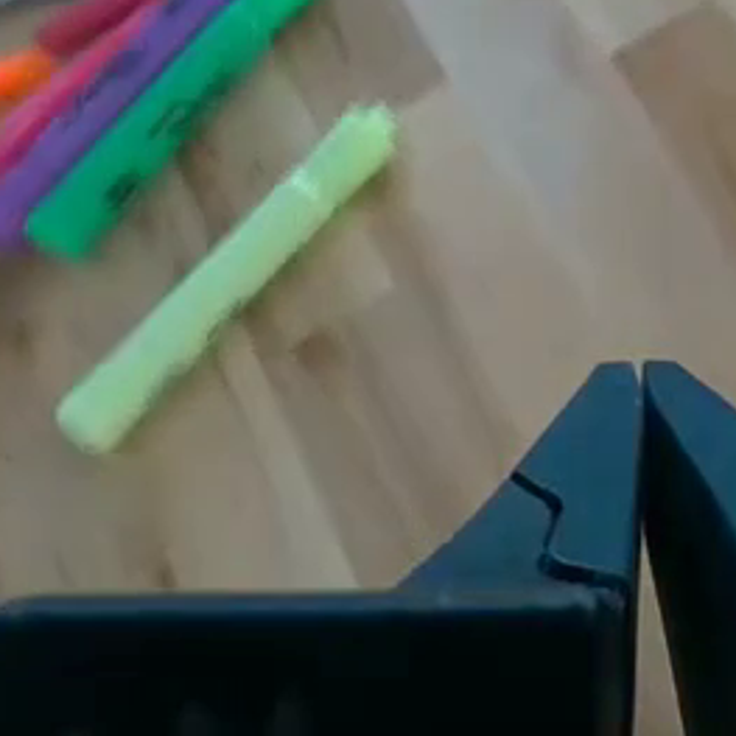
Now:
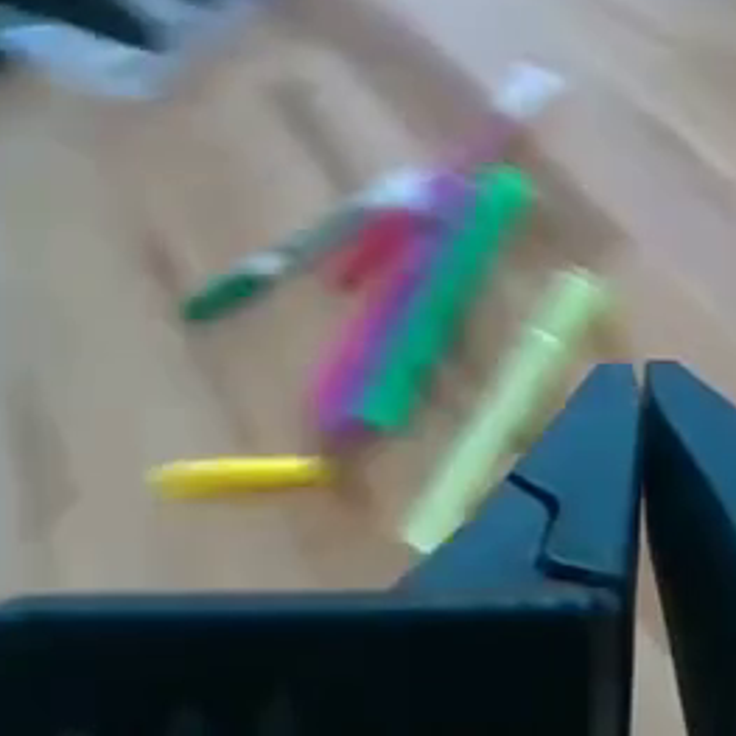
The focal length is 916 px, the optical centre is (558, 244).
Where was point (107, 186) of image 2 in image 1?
out of view
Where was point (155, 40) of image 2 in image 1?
out of view
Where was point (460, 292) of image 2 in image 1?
[202, 95]
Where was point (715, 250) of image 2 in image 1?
[547, 119]
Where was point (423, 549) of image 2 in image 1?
[77, 428]
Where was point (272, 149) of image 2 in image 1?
out of view
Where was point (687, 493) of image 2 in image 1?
on the gripper
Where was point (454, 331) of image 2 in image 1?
[186, 145]
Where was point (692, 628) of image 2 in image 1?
on the gripper
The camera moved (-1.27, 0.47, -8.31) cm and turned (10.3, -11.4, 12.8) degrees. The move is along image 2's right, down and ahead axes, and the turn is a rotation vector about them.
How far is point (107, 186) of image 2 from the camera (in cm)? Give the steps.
Match in image 1: out of view, so can't triangulate
Depth ≈ 51.6 cm
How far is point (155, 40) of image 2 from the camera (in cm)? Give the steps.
Match in image 1: out of view, so can't triangulate
Depth ≈ 28.6 cm
